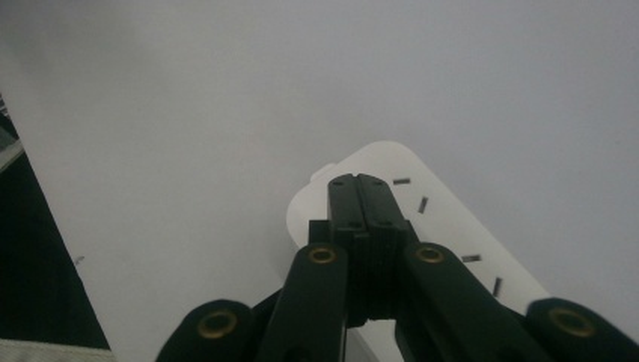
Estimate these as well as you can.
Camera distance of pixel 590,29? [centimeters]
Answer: Close to 21.5 cm.
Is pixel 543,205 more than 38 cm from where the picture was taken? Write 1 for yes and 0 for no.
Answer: 0
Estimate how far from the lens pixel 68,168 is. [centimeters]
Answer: Roughly 18.8 cm from the viewpoint.
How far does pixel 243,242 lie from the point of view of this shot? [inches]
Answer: About 6.6 in.
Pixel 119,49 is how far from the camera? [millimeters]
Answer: Roughly 224 mm.
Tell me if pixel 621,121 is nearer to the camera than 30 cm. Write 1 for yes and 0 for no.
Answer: 1
